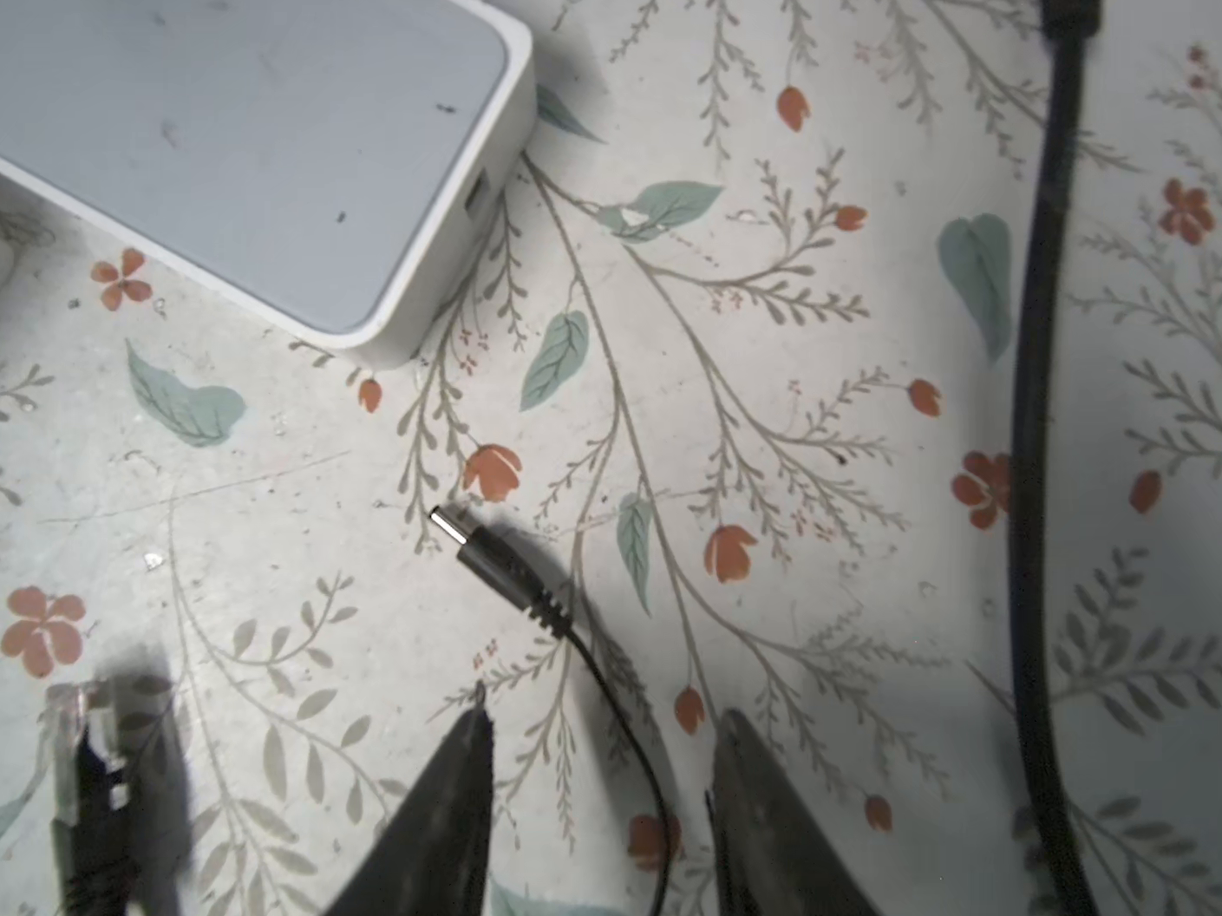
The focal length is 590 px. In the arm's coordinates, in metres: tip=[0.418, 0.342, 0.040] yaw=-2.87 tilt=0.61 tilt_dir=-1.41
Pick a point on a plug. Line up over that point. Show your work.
Plug: pixel (488, 546)
Going straight down, the gripper lands at: (588, 688)
Gap right in the image ≈ -0.020 m
Gap up in the image ≈ 0.027 m
Image right, in the arm's axes = (cos(yaw), sin(yaw)) = (cos(-2.87), sin(-2.87)) = (-0.963, -0.268)
Image up, in the arm's axes = (-sin(yaw), cos(yaw)) = (0.268, -0.963)
Move = gap right × image right + gap up × image up = -0.020 × (-0.963, -0.268) + 0.027 × (0.268, -0.963) = (0.026, -0.021) m
Target = tip + move = (0.418, 0.342) + (0.026, -0.021) = (0.444, 0.321) m
Distance to move = √(0.026² + (-0.021)²) = 0.033 m
Already lined up (within 0.02 m)? 0.033 ≥ 0.02, so no
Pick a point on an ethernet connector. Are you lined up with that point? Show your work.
Ethernet connector: pixel (72, 730)
Going straight down, the gripper lands at: (588, 688)
Gap right in the image ≈ -0.094 m
Gap up in the image ≈ -0.001 m
Image right, in the arm's axes = (cos(yaw), sin(yaw)) = (cos(-2.87), sin(-2.87)) = (-0.963, -0.268)
Image up, in the arm's axes = (-sin(yaw), cos(yaw)) = (0.268, -0.963)
Move = gap right × image right + gap up × image up = -0.094 × (-0.963, -0.268) + (-0.001) × (0.268, -0.963) = (0.090, 0.026) m
Target = tip + move = (0.418, 0.342) + (0.090, 0.026) = (0.508, 0.368) m
Distance to move = √(0.090² + 0.026²) = 0.094 m
Lined up (within 0.02 m)? 0.094 ≥ 0.02, so no
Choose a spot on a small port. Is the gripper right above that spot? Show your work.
Small port: pixel (477, 194)
Going straight down, the gripper lands at: (588, 688)
Gap right in the image ≈ -0.022 m
Gap up in the image ≈ 0.094 m
Image right, in the arm's axes = (cos(yaw), sin(yaw)) = (cos(-2.87), sin(-2.87)) = (-0.963, -0.268)
Image up, in the arm's axes = (-sin(yaw), cos(yaw)) = (0.268, -0.963)
Move = gap right × image right + gap up × image up = -0.022 × (-0.963, -0.268) + 0.094 × (0.268, -0.963) = (0.046, -0.085) m
Target = tip + move = (0.418, 0.342) + (0.046, -0.085) = (0.464, 0.257) m
Distance to move = √(0.046² + (-0.085)²) = 0.097 m
Lined up (within 0.02 m)? 0.097 ≥ 0.02, so no
